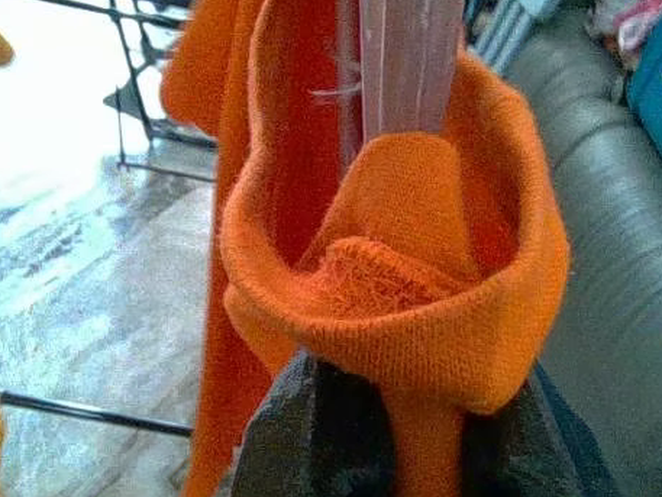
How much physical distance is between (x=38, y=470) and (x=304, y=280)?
0.882 m

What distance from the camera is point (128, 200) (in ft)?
4.115

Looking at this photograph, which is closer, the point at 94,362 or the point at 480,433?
the point at 480,433

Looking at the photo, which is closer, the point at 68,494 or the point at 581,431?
the point at 581,431

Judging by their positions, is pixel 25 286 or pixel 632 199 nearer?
pixel 632 199

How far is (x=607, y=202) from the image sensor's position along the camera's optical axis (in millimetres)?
859

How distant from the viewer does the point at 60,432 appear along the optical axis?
0.838 m

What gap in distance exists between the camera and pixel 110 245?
1144 mm

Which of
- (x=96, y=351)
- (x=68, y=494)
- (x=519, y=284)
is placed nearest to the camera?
(x=519, y=284)

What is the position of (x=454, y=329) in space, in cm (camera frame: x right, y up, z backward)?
(1.2, -0.8, -5.6)

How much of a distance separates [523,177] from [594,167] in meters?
0.945

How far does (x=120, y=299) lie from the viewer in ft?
3.420

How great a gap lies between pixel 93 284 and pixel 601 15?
105.4 centimetres

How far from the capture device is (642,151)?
88.1 centimetres

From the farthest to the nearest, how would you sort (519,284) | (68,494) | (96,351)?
(96,351) → (68,494) → (519,284)

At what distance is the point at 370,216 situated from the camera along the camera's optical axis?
0.228 ft

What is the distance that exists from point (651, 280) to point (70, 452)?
0.809 metres

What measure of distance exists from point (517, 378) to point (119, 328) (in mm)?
1013

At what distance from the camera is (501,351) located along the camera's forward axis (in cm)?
5.8

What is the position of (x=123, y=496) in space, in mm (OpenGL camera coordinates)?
(-283, -339, -793)

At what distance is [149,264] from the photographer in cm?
112.0

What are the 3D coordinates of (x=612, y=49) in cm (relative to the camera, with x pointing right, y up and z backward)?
(51.4, 36.2, -108.9)
